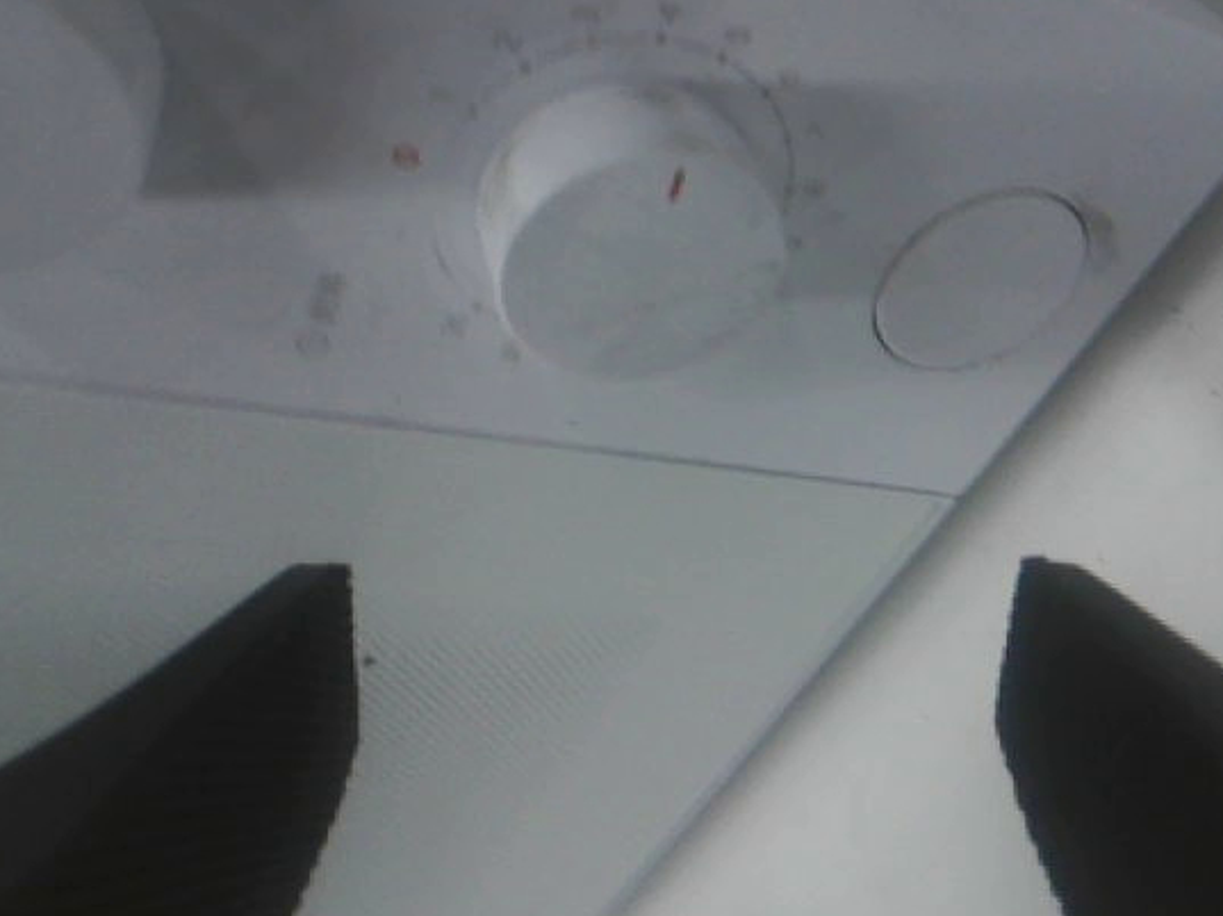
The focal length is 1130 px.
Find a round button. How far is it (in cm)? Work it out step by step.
Pixel: (985, 276)
Opposite edges: (900, 359), (1061, 198)
Size in pixels = sqrt((1061 - 900)^2 + (359 - 198)^2) = 228 px
Physical size: about 3.5 cm
Depth = focal length * physical size / size in pixels = 1130 * 3.5 / 228 = 17.3 cm
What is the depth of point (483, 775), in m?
0.24
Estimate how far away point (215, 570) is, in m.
0.18
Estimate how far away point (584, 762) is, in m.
0.25
